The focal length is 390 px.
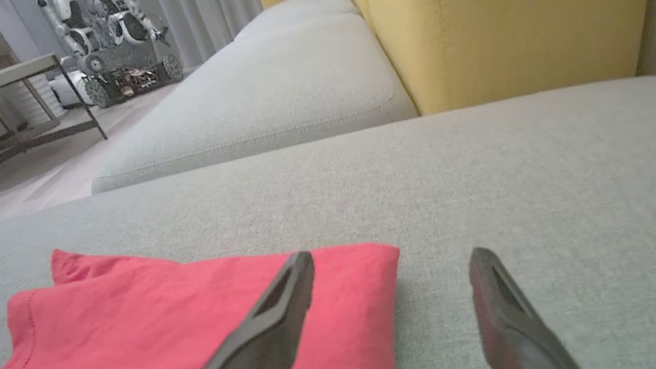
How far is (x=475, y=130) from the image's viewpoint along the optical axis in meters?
0.343

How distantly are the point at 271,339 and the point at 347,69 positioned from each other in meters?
0.731

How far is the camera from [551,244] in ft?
0.644

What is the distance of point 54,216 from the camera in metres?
0.454

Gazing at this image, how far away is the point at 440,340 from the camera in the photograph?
16.9cm

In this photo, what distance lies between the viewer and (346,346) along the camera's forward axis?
0.476 ft

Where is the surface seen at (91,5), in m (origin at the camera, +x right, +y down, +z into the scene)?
(-1.780, -1.345, 3.362)

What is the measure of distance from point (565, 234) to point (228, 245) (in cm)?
21.7

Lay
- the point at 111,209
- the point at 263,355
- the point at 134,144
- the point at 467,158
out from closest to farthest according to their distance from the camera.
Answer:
1. the point at 263,355
2. the point at 467,158
3. the point at 111,209
4. the point at 134,144

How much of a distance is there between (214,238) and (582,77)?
52.6 centimetres

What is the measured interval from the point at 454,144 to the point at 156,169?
496mm

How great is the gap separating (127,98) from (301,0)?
1.652 metres

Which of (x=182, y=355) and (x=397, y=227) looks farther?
(x=397, y=227)

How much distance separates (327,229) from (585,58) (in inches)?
18.62

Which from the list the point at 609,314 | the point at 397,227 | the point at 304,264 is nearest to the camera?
the point at 304,264

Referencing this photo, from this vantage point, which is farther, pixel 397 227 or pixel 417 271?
pixel 397 227

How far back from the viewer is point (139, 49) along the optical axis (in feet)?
10.938

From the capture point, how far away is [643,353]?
5.34 inches

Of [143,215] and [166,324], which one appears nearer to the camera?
[166,324]

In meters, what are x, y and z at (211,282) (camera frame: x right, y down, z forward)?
(-0.054, 0.046, 0.188)

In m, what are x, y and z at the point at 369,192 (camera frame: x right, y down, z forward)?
(0.031, 0.006, 0.291)

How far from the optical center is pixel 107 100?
3206 mm

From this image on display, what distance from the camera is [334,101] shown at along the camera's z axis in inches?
25.51
